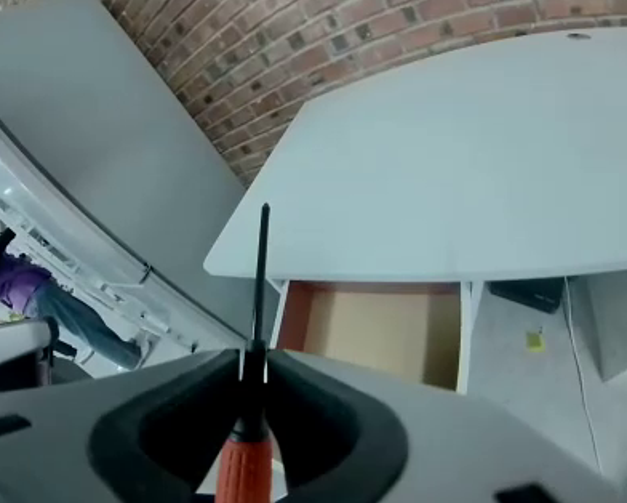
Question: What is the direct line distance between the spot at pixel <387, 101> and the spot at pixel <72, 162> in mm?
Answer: Approx. 713 mm.

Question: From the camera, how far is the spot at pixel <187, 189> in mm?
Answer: Approx. 668 mm.

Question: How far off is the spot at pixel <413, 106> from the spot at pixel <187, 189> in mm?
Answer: Approx. 646 mm.

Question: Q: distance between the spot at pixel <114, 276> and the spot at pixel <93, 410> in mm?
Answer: Approx. 691 mm.

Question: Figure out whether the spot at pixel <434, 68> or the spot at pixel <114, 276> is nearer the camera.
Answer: The spot at pixel <434, 68>.

